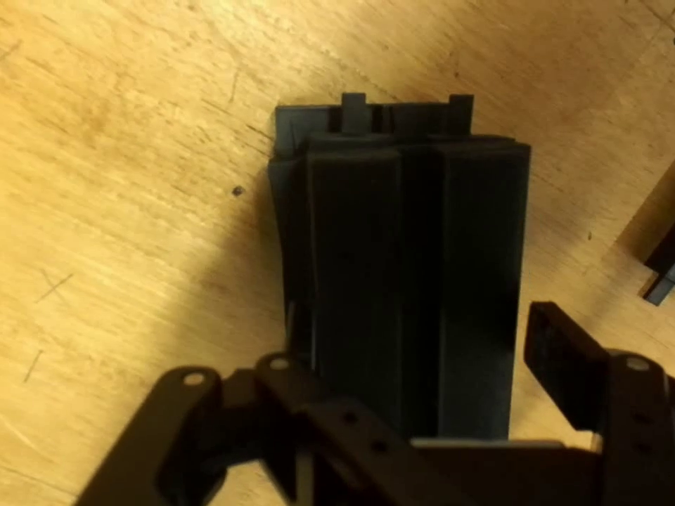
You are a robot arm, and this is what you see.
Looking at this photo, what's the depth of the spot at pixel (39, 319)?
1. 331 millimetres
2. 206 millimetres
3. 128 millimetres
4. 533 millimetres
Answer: 2
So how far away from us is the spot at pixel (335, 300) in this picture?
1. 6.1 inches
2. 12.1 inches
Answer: 1
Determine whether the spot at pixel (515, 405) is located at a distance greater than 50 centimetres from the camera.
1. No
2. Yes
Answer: 1
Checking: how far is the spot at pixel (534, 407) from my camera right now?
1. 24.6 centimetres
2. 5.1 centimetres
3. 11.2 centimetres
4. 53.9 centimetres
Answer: 1
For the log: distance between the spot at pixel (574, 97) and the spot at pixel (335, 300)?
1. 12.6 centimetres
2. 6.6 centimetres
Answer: 1
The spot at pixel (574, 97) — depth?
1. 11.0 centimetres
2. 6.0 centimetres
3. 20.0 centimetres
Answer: 3
